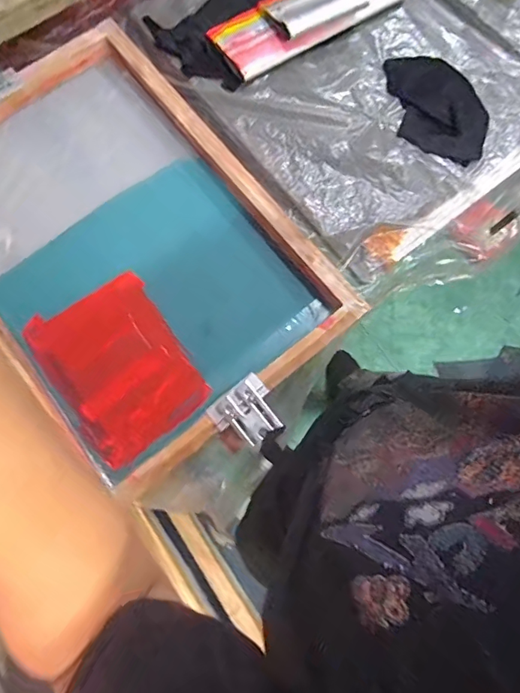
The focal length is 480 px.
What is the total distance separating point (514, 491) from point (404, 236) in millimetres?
539

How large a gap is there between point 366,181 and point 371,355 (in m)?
0.957

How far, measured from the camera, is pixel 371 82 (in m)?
0.800

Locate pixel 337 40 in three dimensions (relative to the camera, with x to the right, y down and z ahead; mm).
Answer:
(139, -553, 818)

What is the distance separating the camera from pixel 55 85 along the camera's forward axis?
2.406 ft

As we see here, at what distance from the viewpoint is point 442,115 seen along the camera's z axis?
78.7 cm

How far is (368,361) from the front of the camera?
1.650 meters

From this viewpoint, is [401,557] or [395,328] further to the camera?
[395,328]

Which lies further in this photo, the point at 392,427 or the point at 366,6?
the point at 366,6

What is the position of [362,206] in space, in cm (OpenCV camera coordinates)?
(16.2, -22.7, 75.5)

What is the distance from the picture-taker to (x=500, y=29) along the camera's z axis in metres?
0.849

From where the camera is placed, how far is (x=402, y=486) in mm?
309

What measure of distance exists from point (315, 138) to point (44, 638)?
740 millimetres

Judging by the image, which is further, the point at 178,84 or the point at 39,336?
the point at 178,84

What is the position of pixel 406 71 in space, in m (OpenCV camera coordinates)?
(0.255, -0.483, 0.806)

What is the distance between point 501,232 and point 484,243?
0.039 m

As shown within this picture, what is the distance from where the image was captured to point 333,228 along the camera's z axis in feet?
2.464

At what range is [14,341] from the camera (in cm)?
66.7

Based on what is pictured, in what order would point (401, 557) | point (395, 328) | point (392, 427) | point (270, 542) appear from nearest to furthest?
1. point (401, 557)
2. point (392, 427)
3. point (270, 542)
4. point (395, 328)

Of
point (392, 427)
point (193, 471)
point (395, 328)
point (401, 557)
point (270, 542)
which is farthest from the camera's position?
point (395, 328)

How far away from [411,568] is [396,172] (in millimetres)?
665

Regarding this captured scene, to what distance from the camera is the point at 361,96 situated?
79.6cm

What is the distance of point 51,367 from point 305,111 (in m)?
0.581
